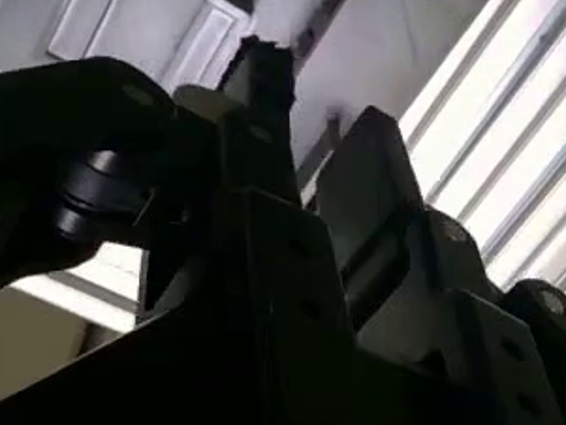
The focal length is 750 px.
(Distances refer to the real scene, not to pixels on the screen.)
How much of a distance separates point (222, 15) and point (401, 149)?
5.64 inches

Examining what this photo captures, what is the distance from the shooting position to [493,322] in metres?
0.095

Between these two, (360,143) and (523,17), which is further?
(523,17)

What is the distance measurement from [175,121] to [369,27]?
180 millimetres

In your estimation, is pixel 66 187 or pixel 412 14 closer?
pixel 66 187

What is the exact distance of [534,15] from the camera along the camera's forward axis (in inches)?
10.84

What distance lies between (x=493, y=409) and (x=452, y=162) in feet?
0.783

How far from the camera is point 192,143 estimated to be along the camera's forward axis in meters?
0.107

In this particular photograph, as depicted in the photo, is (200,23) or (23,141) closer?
(23,141)

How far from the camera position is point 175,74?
0.907 ft

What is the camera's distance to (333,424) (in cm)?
6.9

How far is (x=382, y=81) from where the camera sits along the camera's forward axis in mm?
283

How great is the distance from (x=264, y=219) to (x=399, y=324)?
0.103ft

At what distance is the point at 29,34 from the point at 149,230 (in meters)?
0.199

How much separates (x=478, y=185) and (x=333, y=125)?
0.233 feet

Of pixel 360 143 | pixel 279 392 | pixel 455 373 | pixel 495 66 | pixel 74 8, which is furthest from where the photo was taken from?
pixel 495 66

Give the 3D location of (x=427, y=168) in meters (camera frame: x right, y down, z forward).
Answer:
(0.061, -0.019, 0.312)

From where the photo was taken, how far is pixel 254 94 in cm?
12.7

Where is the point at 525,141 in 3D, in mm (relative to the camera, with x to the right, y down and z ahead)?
(100, -29, 304)

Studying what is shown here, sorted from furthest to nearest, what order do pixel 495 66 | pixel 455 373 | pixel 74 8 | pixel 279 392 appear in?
pixel 495 66 > pixel 74 8 > pixel 455 373 > pixel 279 392

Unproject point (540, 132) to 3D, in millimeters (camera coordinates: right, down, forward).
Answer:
(105, -33, 302)

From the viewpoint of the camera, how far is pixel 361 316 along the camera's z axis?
122 mm

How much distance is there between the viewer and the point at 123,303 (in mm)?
356
